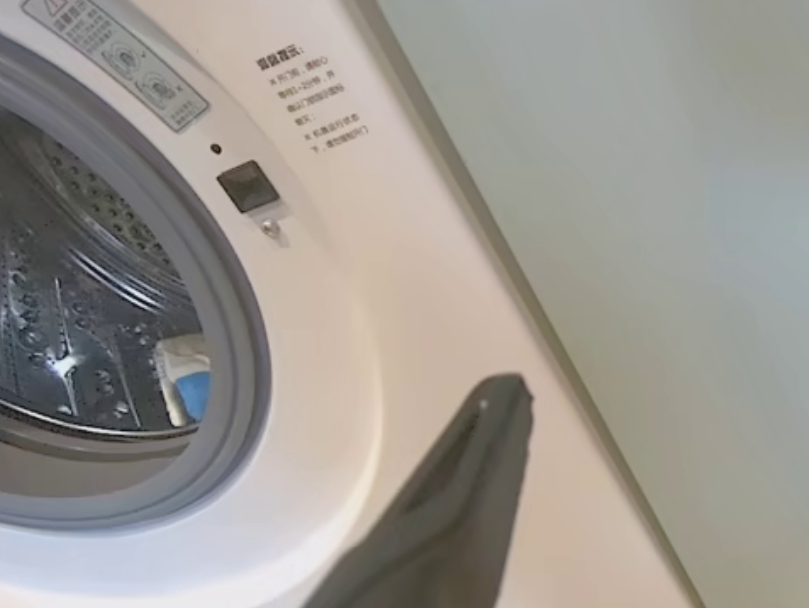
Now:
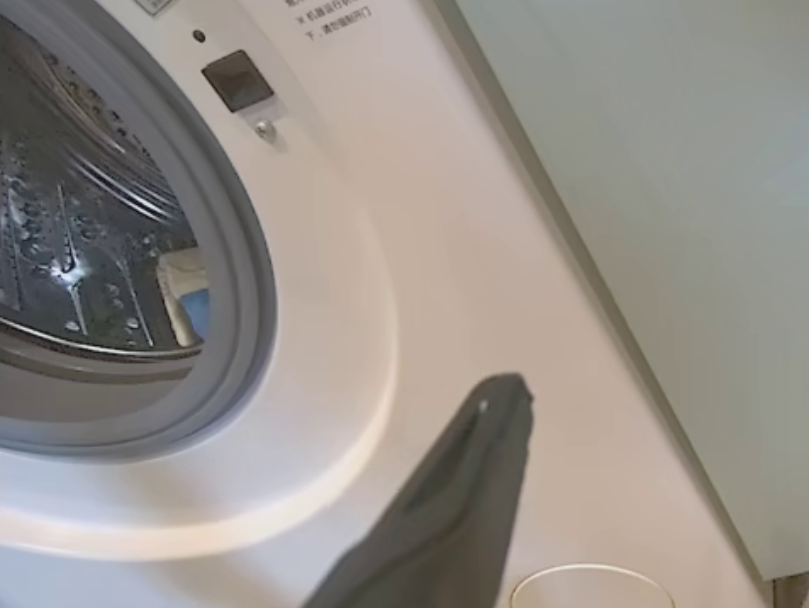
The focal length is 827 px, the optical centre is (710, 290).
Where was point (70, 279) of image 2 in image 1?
[63, 366]
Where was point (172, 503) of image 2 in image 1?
[156, 576]
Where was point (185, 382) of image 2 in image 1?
[180, 459]
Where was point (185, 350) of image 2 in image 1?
[180, 429]
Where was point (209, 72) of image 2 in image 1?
[223, 178]
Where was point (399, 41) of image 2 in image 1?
[392, 154]
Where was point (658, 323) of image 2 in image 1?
[619, 396]
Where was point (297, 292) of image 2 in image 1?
[290, 373]
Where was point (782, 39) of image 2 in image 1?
[720, 150]
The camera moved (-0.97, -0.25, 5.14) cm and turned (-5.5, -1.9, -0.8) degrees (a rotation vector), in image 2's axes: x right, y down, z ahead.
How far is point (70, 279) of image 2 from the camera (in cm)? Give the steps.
In image 1: (63, 366)
Lens distortion: too large to triangulate
Estimated depth ~ 52.5 cm
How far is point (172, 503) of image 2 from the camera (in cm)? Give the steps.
In image 1: (156, 576)
Lens distortion: too large to triangulate
Estimated depth ~ 52.3 cm
